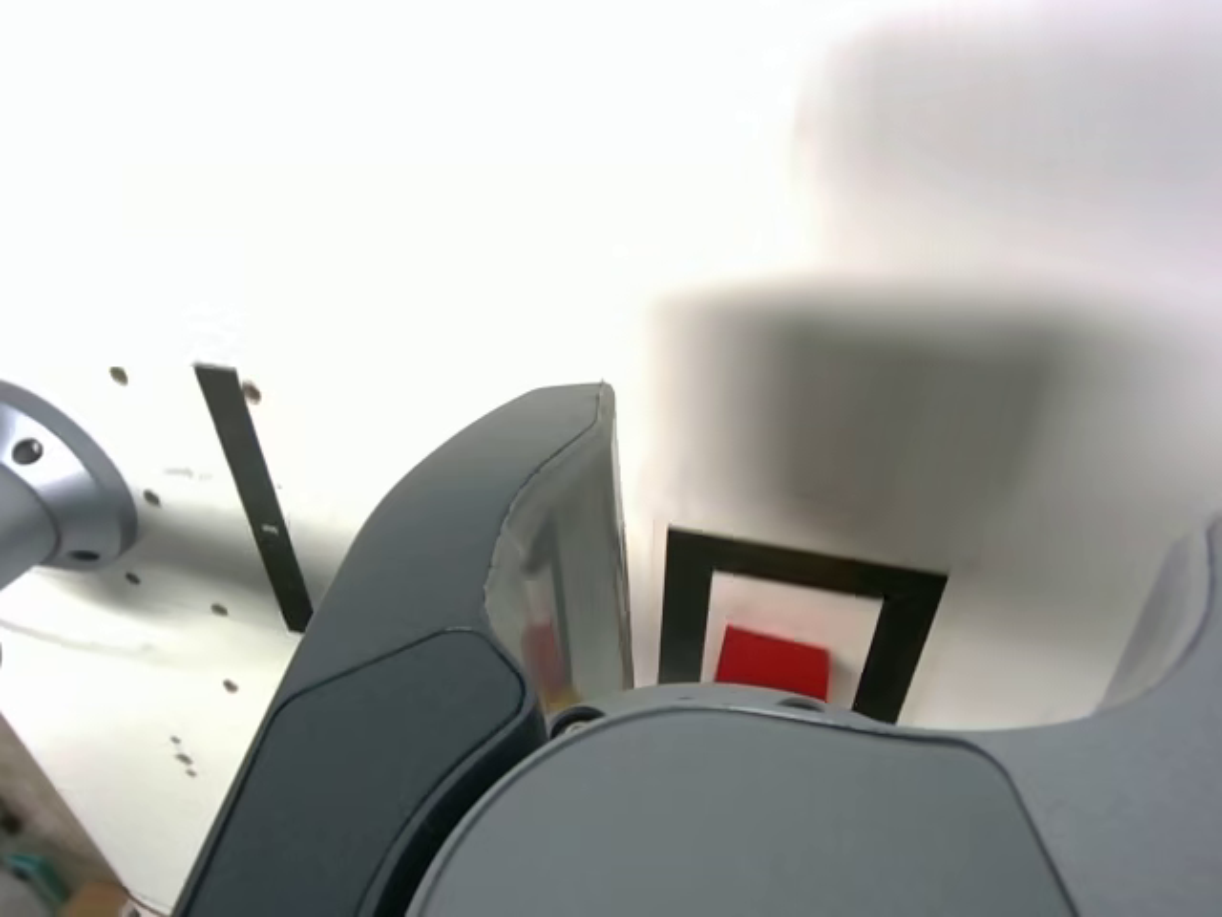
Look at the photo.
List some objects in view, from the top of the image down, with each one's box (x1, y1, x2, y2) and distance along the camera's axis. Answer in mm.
- black strip: [195, 365, 313, 632], 294 mm
- black square frame: [659, 527, 947, 722], 262 mm
- black strip: [659, 529, 714, 684], 282 mm
- black strip: [852, 581, 945, 722], 268 mm
- red block: [714, 627, 831, 701], 290 mm

